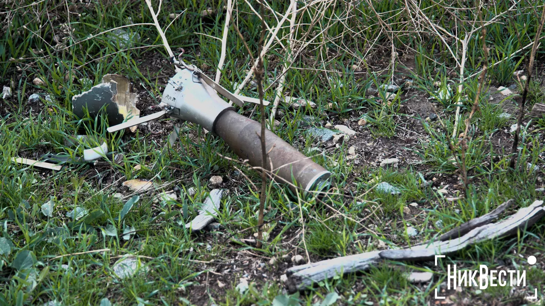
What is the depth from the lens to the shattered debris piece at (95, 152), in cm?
272.7
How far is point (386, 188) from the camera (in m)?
2.38
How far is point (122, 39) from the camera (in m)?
3.55
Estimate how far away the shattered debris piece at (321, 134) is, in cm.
287.1
